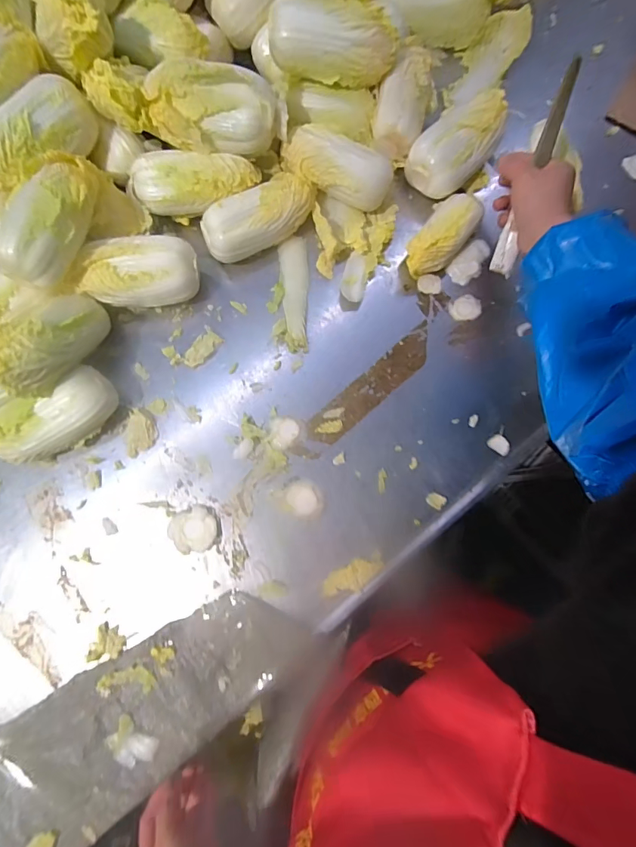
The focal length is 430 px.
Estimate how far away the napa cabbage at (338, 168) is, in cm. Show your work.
Endpoints: (287, 143), (388, 194)
Real size ~ 13.4 cm
Apparent size = sqrt((388 - 287)**2 + (194 - 143)**2) = 113 px
Distance from the camera = focal length * real size / apparent size = 430 * 13.4 / 113 = 51.0 cm
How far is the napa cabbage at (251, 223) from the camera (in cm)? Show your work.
Endpoints: (205, 242), (316, 192)
Real size ~ 14.8 cm
Apparent size = sqrt((316 - 205)**2 + (242 - 192)**2) = 122 px
Distance from the camera = focal length * real size / apparent size = 430 * 14.8 / 122 = 52.2 cm
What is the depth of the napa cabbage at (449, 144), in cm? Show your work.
Endpoints: (409, 185), (504, 91)
Real size ~ 16.2 cm
Apparent size = sqrt((504 - 409)**2 + (185 - 91)**2) = 134 px
Distance from the camera = focal length * real size / apparent size = 430 * 16.2 / 134 = 52.0 cm
